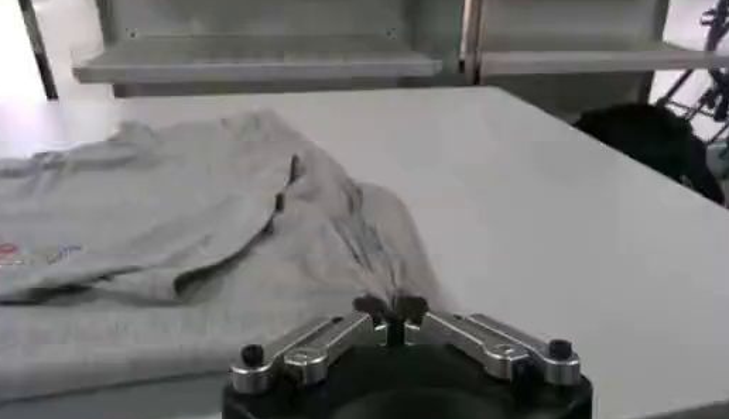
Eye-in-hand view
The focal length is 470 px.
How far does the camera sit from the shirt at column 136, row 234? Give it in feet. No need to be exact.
1
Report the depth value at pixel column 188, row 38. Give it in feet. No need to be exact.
5
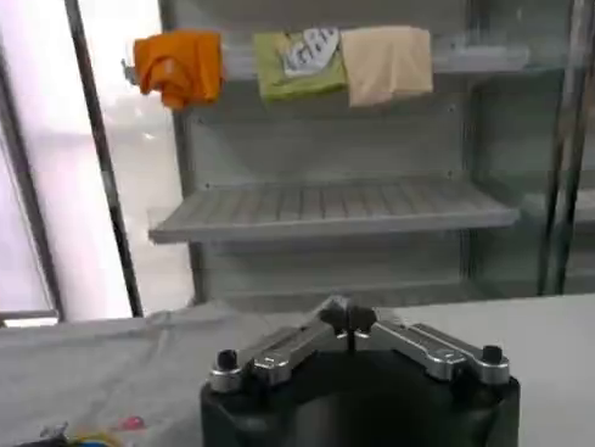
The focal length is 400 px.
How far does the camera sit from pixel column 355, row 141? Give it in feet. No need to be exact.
4
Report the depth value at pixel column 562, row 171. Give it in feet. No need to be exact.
3
